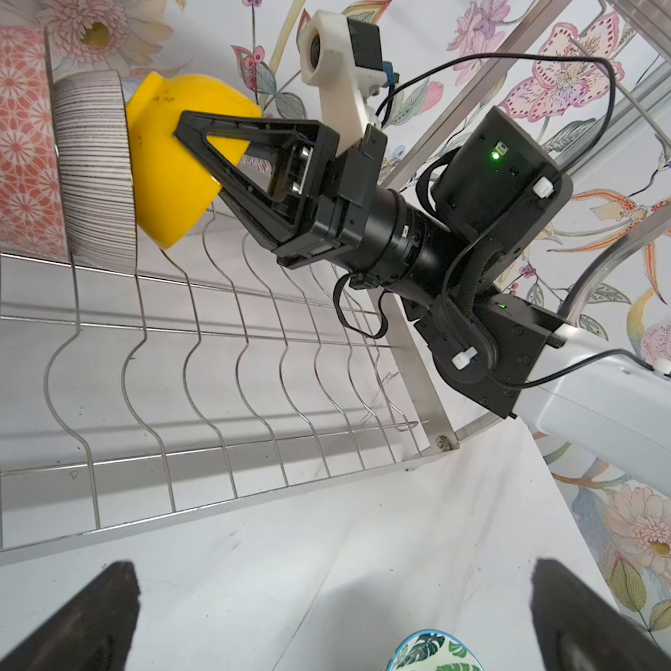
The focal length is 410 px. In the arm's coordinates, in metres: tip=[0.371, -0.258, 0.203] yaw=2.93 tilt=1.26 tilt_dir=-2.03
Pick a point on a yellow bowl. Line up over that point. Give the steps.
Yellow bowl: at (177, 189)
Where the gripper would land: (115, 667)
Offset right in the image ≈ -0.064 m, after correcting for the viewing angle (in raw pixels, the point is right of the landing spot)
Offset up in the image ≈ 0.191 m
Image right, in the arm's axes = (cos(yaw), sin(yaw)) = (cos(2.93), sin(2.93)) = (-0.978, 0.210)
Image up, in the arm's axes = (-sin(yaw), cos(yaw)) = (-0.210, -0.978)
Move = offset right × image right + offset up × image up = -0.064 × (-0.978, 0.210) + 0.191 × (-0.210, -0.978) = (0.022, -0.200) m
New position = tip + move = (0.371, -0.258) + (0.022, -0.200) = (0.393, -0.458) m
Length of the move = √(0.022² + (-0.200)²) = 0.201 m
Lined up already (within 0.02 m)? 0.201 ≥ 0.02, so no
